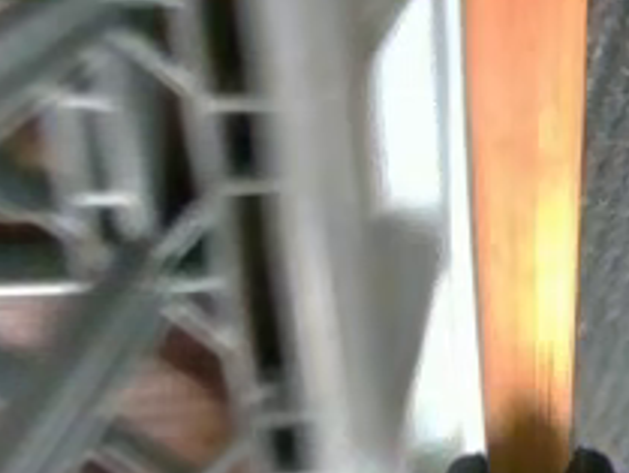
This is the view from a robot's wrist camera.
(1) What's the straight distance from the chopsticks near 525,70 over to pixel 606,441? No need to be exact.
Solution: 166 millimeters
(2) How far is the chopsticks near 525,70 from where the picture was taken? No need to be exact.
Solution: 67 millimeters
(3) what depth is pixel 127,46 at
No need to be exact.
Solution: 178 millimeters
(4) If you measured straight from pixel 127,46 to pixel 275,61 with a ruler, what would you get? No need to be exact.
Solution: 25 millimeters
